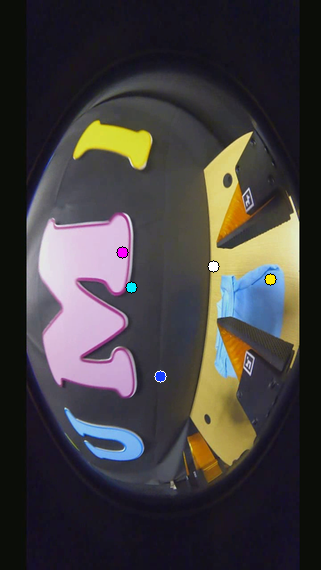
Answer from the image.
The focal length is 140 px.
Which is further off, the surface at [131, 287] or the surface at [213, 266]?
That's the surface at [213, 266].
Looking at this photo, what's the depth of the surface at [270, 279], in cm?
20.6 cm, roughly.
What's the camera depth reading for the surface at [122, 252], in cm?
That's 23.0 cm.
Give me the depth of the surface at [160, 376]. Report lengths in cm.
29.4 cm.
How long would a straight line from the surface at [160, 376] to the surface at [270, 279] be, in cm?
It comes to 38.4 cm.
